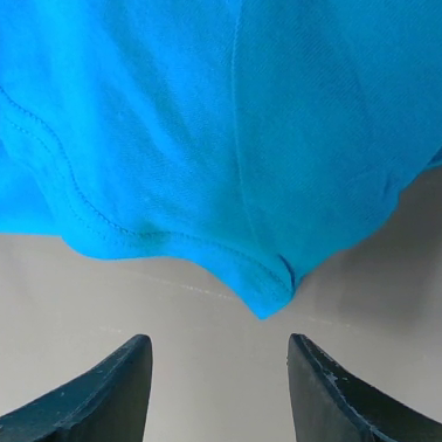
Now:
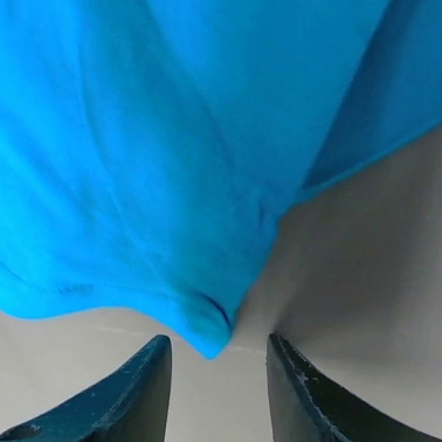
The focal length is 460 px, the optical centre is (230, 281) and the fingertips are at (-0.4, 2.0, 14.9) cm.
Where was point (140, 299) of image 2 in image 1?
[214, 254]
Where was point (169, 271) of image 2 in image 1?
[265, 229]
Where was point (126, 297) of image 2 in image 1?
[201, 250]
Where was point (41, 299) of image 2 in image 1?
[118, 240]
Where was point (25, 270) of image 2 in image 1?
[111, 209]
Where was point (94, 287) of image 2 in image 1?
[175, 234]
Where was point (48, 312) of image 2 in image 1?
[116, 254]
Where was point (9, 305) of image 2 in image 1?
[80, 243]
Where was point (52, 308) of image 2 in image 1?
[122, 250]
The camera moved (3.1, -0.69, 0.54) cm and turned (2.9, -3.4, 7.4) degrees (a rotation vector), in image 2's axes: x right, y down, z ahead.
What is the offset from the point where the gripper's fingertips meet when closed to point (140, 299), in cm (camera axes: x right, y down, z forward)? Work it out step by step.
Match in image 1: (214, 254)
Lens distortion: small
With the camera's turn undone = (214, 254) rotated by (-2.9, 3.4, -7.4) degrees = (239, 278)
Disparity in x = 239 - 140 = 99 px
Pixels from centre = 239 - 230 = 9 px
Depth = (focal length * move right - pixels from centre * move ahead) / disparity = (460 * 3.1 - 9 * 0.54) / 99 = (1426 - 4.86) / 99 = 1421.14 / 99 = 14.4 cm
Right of the camera = (x - centre x) * depth / focal length = (140 - 230) * 14.4 / 460 = -2.8 cm
Down from the camera = (y - centre y) * depth / focal length = (299 - 281) * 14.4 / 460 = 0.6 cm
From the fingertips = (right, down, depth) - fingertips = (-2.8, 0.6, 14.4) - (-0.4, 2.0, 14.9) = (-2.4, -1.4, -0.5) cm
Between the fingers? maybe
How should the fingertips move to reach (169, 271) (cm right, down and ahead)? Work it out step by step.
Match in image 1: (265, 229)
Lens distortion: small
With the camera's turn undone = (265, 229) rotated by (-2.9, 3.4, -7.4) degrees = (287, 246)
Disparity in x = 287 - 169 = 118 px
Pixels from centre = 287 - 230 = 57 px
Depth = (focal length * move right - pixels from centre * move ahead) / disparity = (460 * 3.1 - 57 * 0.54) / 118 = (1426 - 30.78) / 118 = 1395.22 / 118 = 11.8 cm
Right of the camera = (x - centre x) * depth / focal length = (169 - 230) * 11.8 / 460 = -1.6 cm
Down from the camera = (y - centre y) * depth / focal length = (271 - 281) * 11.8 / 460 = -0.3 cm
From the fingertips = (right, down, depth) - fingertips = (-1.6, -0.3, 11.8) - (-0.4, 2.0, 14.9) = (-1.2, -2.3, -3.1) cm
Between the fingers? no
